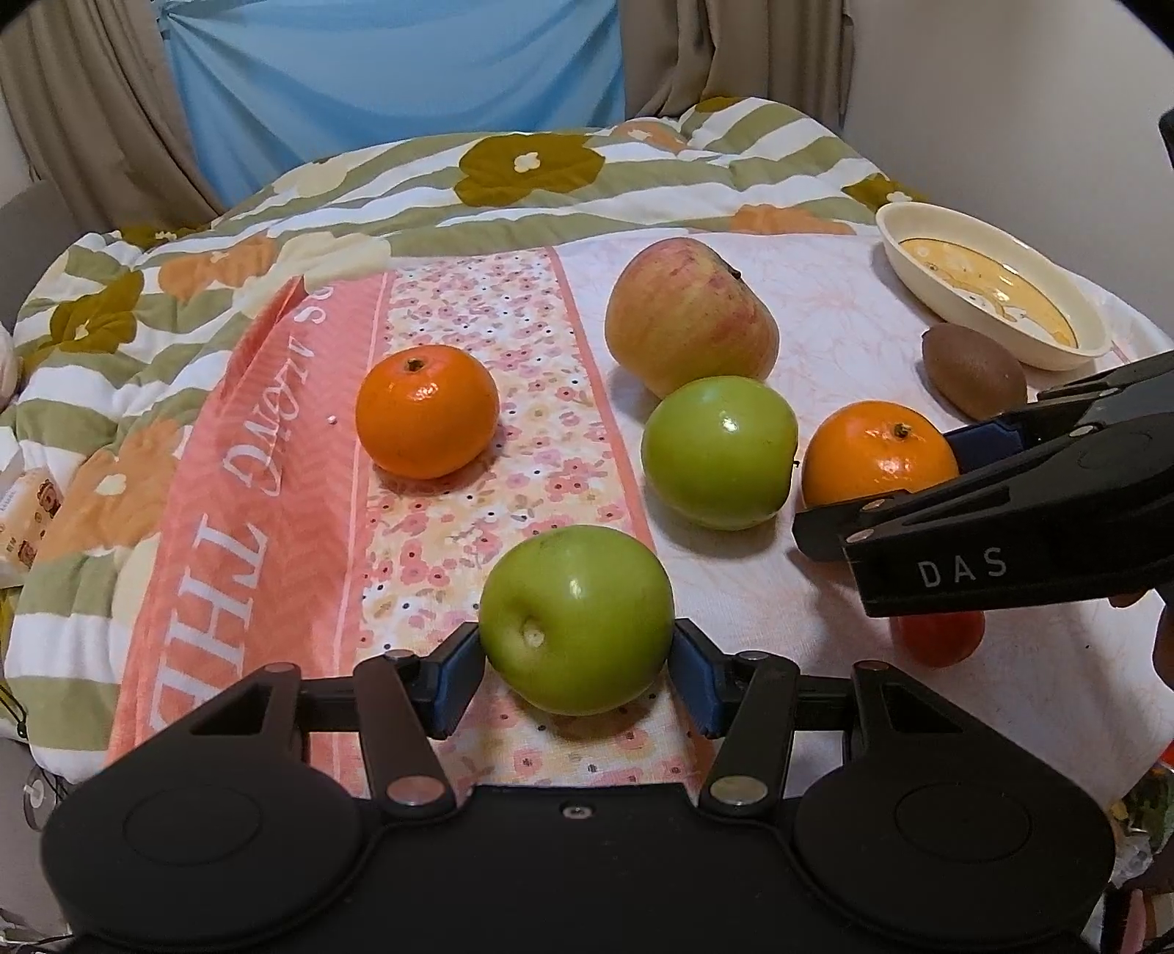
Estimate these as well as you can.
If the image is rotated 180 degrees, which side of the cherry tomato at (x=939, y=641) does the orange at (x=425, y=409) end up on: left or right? Right
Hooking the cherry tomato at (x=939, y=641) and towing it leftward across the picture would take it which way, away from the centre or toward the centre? Toward the centre
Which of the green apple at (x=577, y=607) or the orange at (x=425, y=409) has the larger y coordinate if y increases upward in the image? The orange
